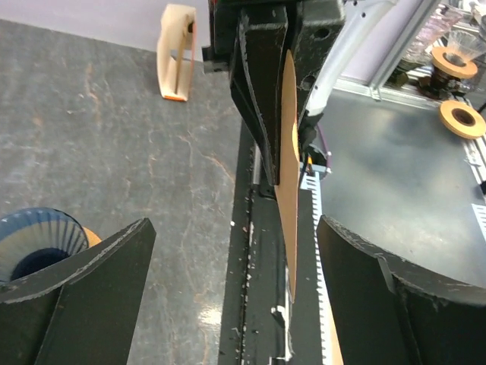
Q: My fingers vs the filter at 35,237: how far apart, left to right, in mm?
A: left by 192 mm
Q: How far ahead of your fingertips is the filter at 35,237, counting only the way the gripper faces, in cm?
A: 7.8 cm
